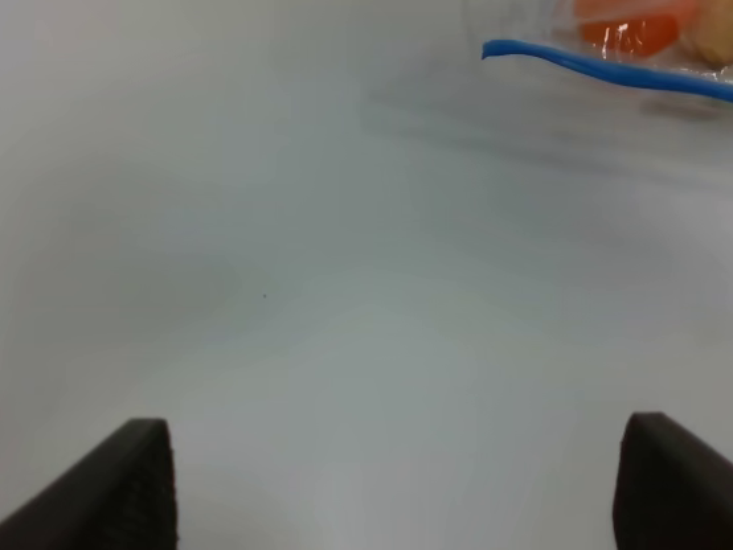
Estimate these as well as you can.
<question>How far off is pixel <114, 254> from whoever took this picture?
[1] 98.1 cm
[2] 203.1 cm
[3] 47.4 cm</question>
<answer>3</answer>
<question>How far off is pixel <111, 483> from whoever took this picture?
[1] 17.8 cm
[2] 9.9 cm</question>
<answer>2</answer>
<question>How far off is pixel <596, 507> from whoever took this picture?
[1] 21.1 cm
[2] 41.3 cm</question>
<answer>2</answer>
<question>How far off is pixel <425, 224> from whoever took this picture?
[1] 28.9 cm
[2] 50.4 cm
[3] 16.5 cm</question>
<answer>2</answer>
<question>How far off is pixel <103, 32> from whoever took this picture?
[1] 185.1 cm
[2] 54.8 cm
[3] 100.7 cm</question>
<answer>2</answer>
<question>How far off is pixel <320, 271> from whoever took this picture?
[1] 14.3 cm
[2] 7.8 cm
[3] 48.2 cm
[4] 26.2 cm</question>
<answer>3</answer>
